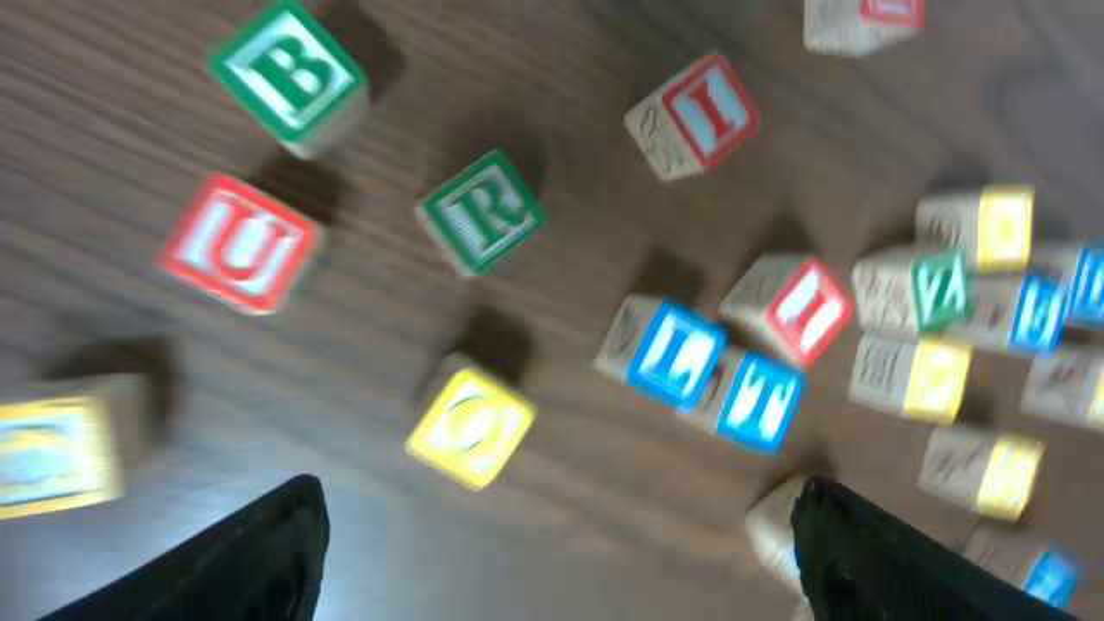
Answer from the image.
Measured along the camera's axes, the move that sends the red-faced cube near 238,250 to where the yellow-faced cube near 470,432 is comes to 0.06 m to the right, 0.05 m down and 0.02 m forward.
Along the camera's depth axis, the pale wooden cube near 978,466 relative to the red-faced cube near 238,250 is farther.
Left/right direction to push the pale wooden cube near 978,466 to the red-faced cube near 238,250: left.
